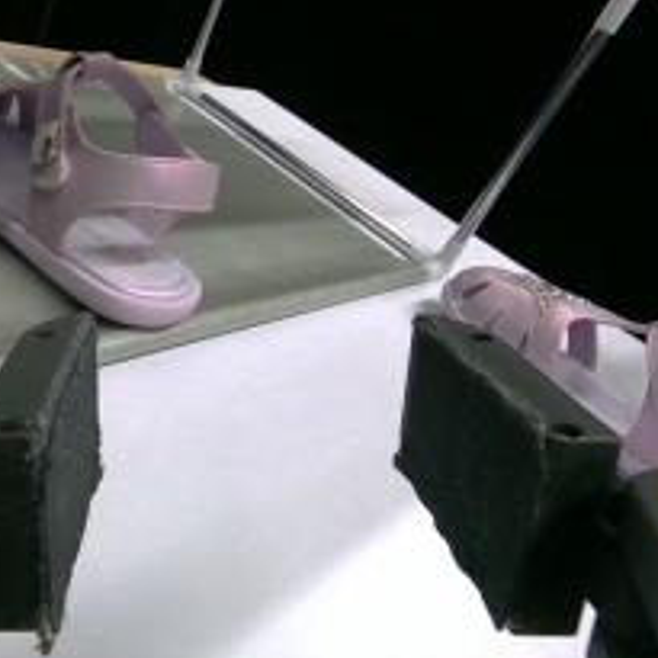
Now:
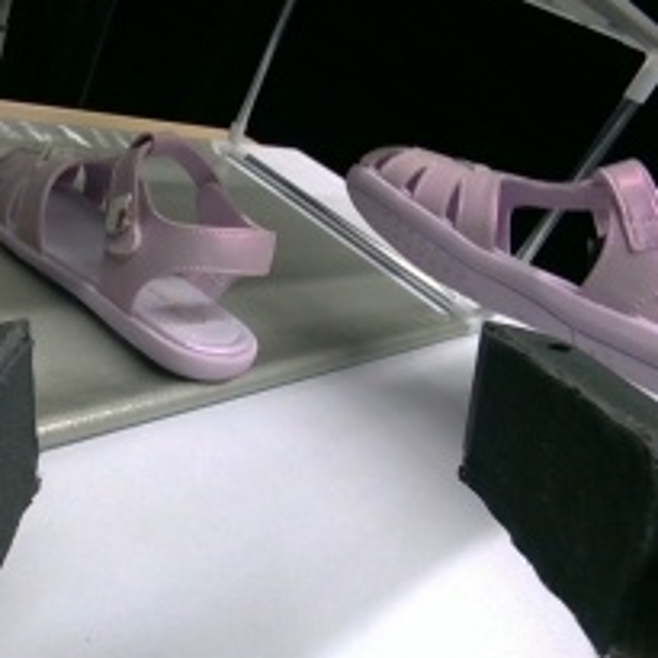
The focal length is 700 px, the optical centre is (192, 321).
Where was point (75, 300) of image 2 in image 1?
[2, 240]
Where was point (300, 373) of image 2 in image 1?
[248, 320]
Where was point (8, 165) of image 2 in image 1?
out of view
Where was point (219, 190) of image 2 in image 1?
[161, 121]
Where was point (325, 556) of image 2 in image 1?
[270, 514]
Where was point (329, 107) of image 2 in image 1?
[293, 52]
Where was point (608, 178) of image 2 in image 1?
moved
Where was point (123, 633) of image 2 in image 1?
hidden
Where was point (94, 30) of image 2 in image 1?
out of view
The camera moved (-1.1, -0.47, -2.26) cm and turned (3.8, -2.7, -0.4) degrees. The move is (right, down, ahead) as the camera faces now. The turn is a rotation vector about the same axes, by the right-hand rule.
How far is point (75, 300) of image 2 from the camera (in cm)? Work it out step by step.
Same point in image 1: (2, 240)
Lens distortion: small
With the camera's turn undone = (2, 240) rotated by (-3.8, 2.7, 0.4) degrees = (38, 286)
Disparity in x = 38 - 75 = -37 px
Pixels from centre = 38 - 192 = -154 px
Depth = (focal length * move right - pixels from centre * move ahead) / disparity = (700 * (-1.1) - (-154) * (-2.26)) / (-37) = (-770 - 348.04) / (-37) = -1118.04 / (-37) = 30.2 cm
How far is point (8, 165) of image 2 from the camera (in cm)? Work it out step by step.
Same point in image 1: out of view, so can't triangulate
Depth ~ 33.4 cm
